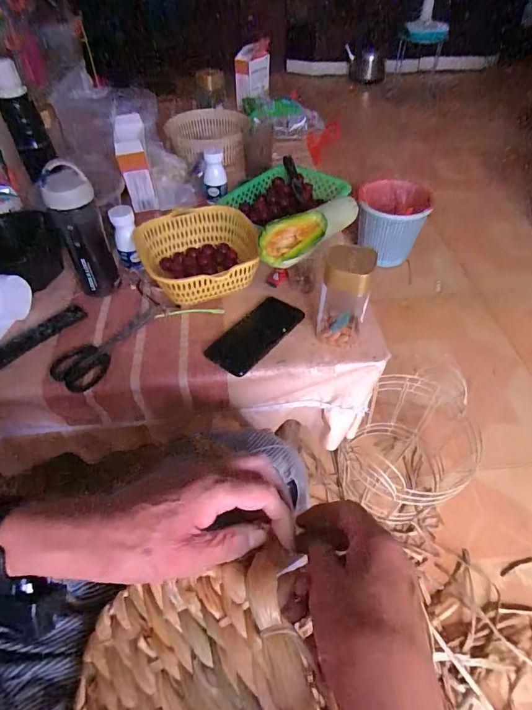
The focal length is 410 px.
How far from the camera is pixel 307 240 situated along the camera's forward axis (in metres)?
0.592

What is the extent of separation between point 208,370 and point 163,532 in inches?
12.77

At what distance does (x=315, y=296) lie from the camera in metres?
0.678

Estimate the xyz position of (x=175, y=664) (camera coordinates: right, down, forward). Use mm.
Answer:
(-65, 221, 292)

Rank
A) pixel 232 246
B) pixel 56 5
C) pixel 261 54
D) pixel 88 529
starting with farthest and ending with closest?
pixel 56 5, pixel 261 54, pixel 232 246, pixel 88 529

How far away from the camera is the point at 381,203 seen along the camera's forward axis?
143.8 cm

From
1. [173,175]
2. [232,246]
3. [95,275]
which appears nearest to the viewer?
[95,275]

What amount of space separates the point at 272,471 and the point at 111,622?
0.579ft

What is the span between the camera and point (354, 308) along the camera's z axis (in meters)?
0.551

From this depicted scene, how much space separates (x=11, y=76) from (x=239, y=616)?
0.945 metres

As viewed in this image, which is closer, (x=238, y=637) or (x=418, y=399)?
(x=238, y=637)

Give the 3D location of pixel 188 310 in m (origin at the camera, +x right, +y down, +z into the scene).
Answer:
(-0.126, -0.072, 0.665)

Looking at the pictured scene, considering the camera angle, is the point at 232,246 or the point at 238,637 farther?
the point at 232,246

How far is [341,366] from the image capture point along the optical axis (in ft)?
1.945

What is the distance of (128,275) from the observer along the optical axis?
726 mm

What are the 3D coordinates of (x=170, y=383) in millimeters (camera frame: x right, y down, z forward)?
(-128, 38, 548)

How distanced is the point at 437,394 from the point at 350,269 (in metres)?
0.461

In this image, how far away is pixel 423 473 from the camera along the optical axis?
0.918 meters

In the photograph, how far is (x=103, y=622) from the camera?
0.328m

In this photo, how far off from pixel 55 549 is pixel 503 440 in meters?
0.927

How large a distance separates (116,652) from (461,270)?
1313 millimetres

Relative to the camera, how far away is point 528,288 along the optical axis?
1.282 metres

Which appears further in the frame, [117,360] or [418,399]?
[418,399]
